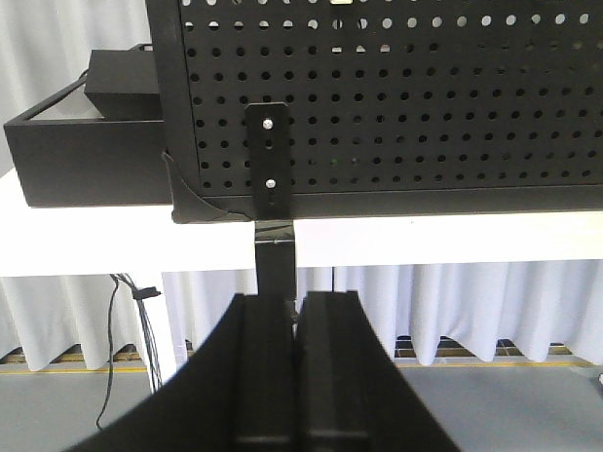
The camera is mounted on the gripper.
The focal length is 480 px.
Query: How far is the white table at 432,244 from where the picture was taken, in meters? Number only.
Result: 0.364
Query: Work out how far pixel 54,165 is from the camera's viewpoint. In meters, please. Number only.
Result: 0.380
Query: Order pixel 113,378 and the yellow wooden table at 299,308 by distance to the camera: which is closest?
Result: No yellow wooden table visible.
Query: I'd like the distance from the camera to pixel 331,30. In meters, please. Number only.
Result: 0.307
